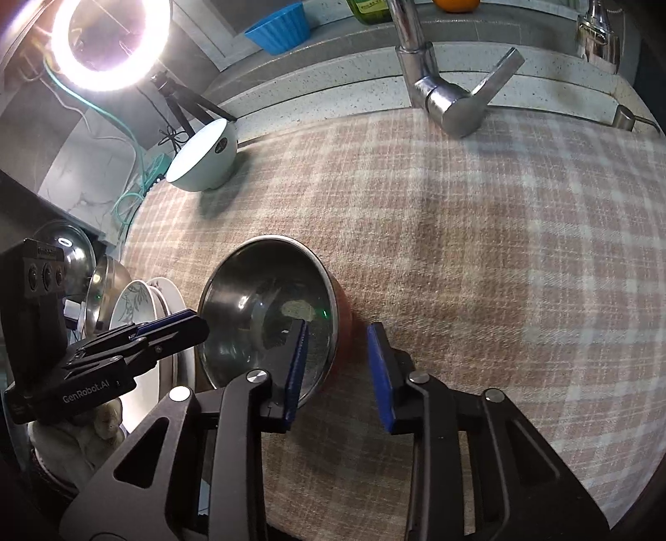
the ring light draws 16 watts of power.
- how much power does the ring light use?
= 16 watts
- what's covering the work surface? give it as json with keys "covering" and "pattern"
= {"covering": "cloth", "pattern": "checked"}
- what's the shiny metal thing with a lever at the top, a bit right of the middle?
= a faucet
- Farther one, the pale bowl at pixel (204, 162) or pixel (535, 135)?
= pale bowl at pixel (204, 162)
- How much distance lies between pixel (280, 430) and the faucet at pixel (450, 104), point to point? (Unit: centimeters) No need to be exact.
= 22
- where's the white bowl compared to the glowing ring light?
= the white bowl is below the ring light, next to its black stand.
